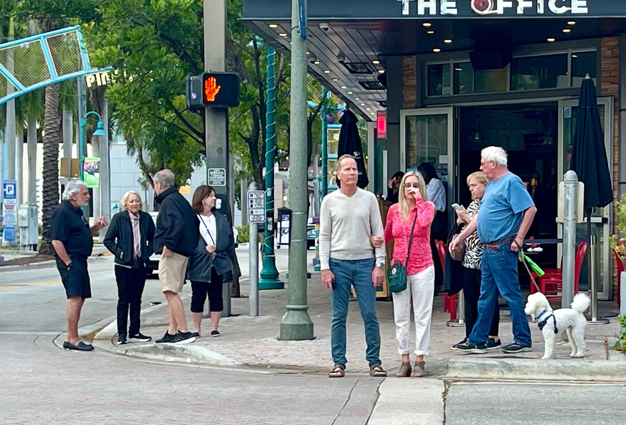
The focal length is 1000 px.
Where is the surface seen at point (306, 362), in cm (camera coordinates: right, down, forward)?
(-6, 145, 964)

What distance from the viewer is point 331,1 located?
11.8 meters

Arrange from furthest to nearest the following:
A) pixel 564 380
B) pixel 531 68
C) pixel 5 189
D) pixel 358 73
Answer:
1. pixel 5 189
2. pixel 358 73
3. pixel 531 68
4. pixel 564 380

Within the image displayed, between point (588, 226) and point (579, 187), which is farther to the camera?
point (588, 226)

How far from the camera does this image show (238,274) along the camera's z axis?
655 inches

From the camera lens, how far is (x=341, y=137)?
58.3 feet

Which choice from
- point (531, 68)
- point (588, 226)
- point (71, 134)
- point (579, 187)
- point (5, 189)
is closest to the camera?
point (579, 187)

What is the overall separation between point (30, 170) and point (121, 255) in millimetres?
35021

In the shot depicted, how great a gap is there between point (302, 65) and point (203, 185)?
1.91m

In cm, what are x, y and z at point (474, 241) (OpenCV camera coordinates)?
(160, 29, 988)

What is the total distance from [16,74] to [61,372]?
16264 millimetres

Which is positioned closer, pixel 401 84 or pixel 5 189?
pixel 401 84

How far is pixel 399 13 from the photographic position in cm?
1169

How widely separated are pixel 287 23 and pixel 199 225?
2.89 metres

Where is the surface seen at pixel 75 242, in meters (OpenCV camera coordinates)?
(-2.66, 0.33, 11.16)

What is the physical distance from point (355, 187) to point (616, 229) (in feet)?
21.0

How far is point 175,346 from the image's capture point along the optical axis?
413 inches

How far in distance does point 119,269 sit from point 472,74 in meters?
6.74

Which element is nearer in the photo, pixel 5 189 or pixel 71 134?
pixel 5 189

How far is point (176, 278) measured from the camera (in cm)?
1101

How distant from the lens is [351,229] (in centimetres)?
875

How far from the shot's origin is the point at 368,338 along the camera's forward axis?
8891 millimetres

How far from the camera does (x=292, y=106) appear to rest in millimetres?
11039
